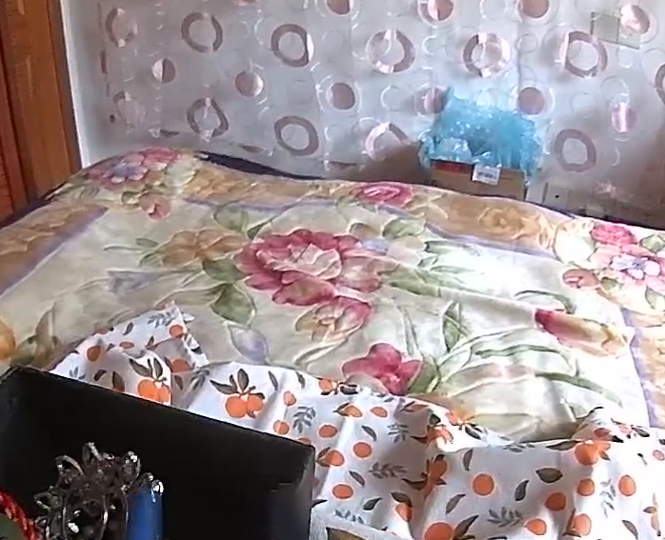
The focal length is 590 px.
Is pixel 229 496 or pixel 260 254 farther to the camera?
pixel 260 254

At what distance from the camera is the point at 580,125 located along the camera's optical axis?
5.794 ft

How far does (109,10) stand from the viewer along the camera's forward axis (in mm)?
1919

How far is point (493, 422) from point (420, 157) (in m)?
1.317

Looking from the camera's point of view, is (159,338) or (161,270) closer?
(159,338)

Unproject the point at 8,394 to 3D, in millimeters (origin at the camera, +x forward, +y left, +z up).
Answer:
(201, 126, -47)

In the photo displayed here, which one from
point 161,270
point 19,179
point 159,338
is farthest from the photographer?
point 19,179

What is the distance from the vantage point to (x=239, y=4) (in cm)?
183.6

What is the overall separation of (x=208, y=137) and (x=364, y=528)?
2.024m

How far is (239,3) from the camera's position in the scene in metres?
1.837

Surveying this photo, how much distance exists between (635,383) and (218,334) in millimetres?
614

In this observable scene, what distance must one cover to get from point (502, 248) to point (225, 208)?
571 millimetres

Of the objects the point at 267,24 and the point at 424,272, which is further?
the point at 267,24

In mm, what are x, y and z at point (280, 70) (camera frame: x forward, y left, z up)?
(1926, 153, 683)

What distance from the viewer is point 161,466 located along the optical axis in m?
0.193

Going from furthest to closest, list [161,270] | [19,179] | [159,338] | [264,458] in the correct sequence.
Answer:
[19,179]
[161,270]
[159,338]
[264,458]

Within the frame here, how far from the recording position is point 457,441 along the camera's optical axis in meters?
0.614

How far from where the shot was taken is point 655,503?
0.485 m

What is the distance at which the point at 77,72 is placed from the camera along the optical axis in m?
2.058

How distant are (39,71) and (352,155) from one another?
118.2 cm

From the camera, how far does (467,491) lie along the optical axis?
52.5cm

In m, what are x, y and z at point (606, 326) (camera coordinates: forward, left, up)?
(0.899, -0.460, -0.076)

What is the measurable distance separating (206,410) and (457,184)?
125.4 cm
